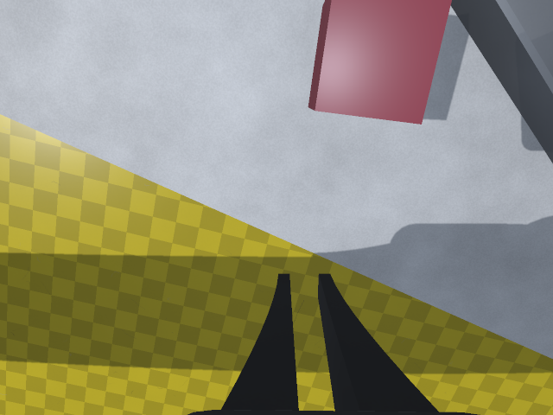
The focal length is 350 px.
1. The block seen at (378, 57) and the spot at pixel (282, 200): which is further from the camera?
The spot at pixel (282, 200).
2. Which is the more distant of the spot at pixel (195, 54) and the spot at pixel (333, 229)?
The spot at pixel (333, 229).
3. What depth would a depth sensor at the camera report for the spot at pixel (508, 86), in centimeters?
14.5 cm.
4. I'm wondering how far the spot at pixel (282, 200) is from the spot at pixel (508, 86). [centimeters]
10.6 cm.
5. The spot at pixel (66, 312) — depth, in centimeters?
18.8 cm.
